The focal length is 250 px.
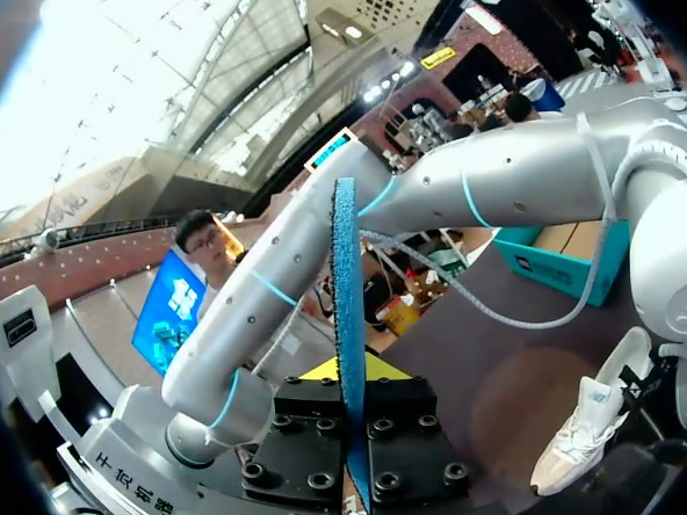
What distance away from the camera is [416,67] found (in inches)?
187.96

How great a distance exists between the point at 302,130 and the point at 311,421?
755.6 centimetres

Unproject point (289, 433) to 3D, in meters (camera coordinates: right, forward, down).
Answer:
(-0.019, 0.063, 0.057)

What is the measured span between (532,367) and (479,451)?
0.217m

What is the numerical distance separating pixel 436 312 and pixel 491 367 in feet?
1.236

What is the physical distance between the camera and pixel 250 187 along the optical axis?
7.157 m

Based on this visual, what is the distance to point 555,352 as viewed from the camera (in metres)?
0.347

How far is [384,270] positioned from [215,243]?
2071 millimetres

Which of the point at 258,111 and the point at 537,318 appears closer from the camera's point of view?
the point at 537,318

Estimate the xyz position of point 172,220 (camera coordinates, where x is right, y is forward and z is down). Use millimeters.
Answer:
(-4162, 4835, -910)

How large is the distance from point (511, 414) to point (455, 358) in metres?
0.272

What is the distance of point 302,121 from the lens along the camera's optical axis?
19.619 feet

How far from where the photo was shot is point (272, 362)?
2.846ft

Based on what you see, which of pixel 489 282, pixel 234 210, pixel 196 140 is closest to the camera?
pixel 489 282

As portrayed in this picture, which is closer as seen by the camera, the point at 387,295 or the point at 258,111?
the point at 387,295

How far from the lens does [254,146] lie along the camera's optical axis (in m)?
5.988

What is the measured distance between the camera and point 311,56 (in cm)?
457.2

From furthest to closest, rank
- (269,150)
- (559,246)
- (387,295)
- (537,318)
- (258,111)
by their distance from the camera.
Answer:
(269,150)
(258,111)
(387,295)
(559,246)
(537,318)

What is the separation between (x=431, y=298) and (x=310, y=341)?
1445 millimetres

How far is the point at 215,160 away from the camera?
5.235 metres

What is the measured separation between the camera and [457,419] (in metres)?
0.438

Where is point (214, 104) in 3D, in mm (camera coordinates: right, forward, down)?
(-2874, 4039, -3344)
